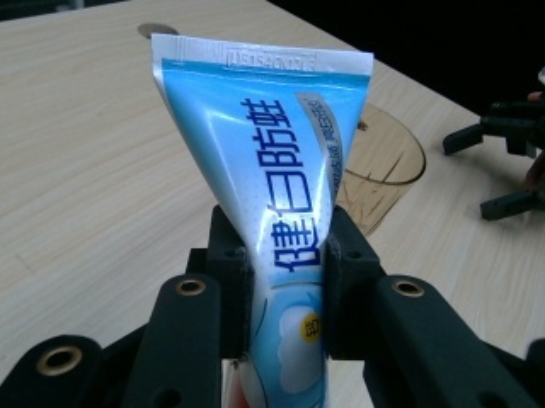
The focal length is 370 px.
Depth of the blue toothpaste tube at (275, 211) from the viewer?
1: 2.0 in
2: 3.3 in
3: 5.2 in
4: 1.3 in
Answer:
2
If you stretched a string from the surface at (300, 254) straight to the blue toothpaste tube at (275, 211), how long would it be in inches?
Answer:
0.4 in
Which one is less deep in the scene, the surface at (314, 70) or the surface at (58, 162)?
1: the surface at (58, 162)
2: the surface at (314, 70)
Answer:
2
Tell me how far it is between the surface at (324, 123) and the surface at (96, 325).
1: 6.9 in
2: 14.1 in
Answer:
1
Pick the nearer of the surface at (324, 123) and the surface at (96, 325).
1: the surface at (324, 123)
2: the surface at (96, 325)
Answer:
1
